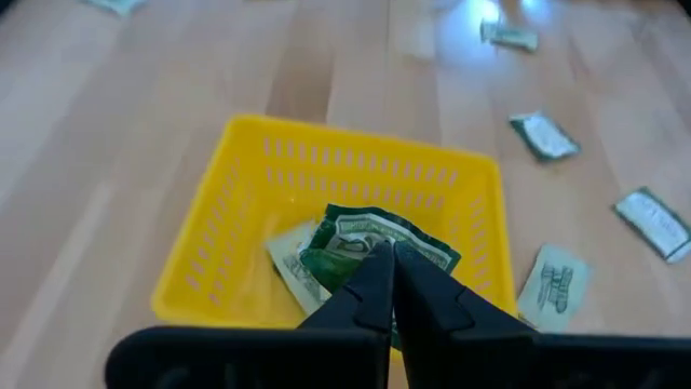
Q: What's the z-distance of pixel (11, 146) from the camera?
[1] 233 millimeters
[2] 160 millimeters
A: [1] 233 millimeters
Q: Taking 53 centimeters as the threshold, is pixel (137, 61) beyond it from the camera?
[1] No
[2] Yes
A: [1] No
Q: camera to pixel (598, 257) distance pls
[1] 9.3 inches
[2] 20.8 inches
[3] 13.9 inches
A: [1] 9.3 inches
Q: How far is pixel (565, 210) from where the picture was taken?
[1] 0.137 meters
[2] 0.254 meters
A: [2] 0.254 meters
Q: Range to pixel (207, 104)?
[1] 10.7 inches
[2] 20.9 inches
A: [1] 10.7 inches
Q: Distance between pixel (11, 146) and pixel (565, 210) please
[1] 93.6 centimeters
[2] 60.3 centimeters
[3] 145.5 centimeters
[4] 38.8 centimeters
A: [4] 38.8 centimeters
